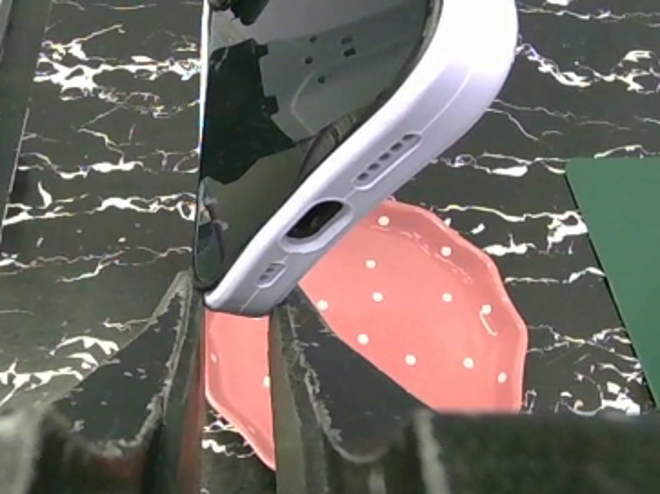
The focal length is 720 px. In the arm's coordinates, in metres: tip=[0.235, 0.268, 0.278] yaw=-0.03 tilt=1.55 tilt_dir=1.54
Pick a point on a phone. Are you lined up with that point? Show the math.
Phone: at (375, 53)
Where the gripper would land, going straight down: (238, 289)
Error right in the image: about 0.014 m
Error up in the image: about -0.003 m
Image right, in the arm's axes = (cos(yaw), sin(yaw)) = (cos(-0.03), sin(-0.03)) = (1.000, -0.030)
Image up, in the arm's axes = (-sin(yaw), cos(yaw)) = (0.030, 1.000)
Move = error right * image right + error up * image up = 0.014 * (1.000, -0.030) + (-0.003) * (0.030, 1.000) = (0.014, -0.003) m
New position = tip + move = (0.235, 0.268) + (0.014, -0.003) = (0.249, 0.265) m
Distance to move = sqrt(0.014^2 + (-0.003)^2) = 0.014 m
Lined up (within 0.02 m)? 0.014 < 0.02, so yes
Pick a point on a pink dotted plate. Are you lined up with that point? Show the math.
Pink dotted plate: at (404, 289)
Where the gripper would land, going straight down: (238, 289)
Error right in the image: about 0.119 m
Error up in the image: about 0.157 m
Image right, in the arm's axes = (cos(yaw), sin(yaw)) = (cos(-0.03), sin(-0.03)) = (1.000, -0.030)
Image up, in the arm's axes = (-sin(yaw), cos(yaw)) = (0.030, 1.000)
Move = error right * image right + error up * image up = 0.119 * (1.000, -0.030) + 0.157 * (0.030, 1.000) = (0.124, 0.153) m
New position = tip + move = (0.235, 0.268) + (0.124, 0.153) = (0.359, 0.421) m
Distance to move = sqrt(0.124^2 + 0.153^2) = 0.197 m
Lined up (within 0.02 m)? 0.197 >= 0.02, so no
